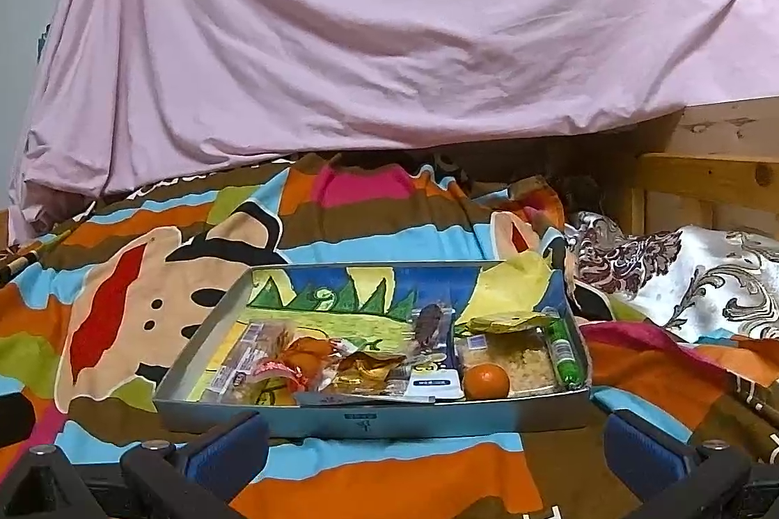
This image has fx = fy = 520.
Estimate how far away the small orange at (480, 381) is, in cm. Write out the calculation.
Real span ≈ 3.3 cm
Edge pixels: (463, 381), (509, 381)
Apparent span = 509 - 463 = 46 px
Depth = focal length * real span / apparent span = 520 * 3.3 / 46 = 37.3 cm
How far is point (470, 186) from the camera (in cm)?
77.8
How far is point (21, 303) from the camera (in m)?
0.51
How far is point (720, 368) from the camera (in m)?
0.27
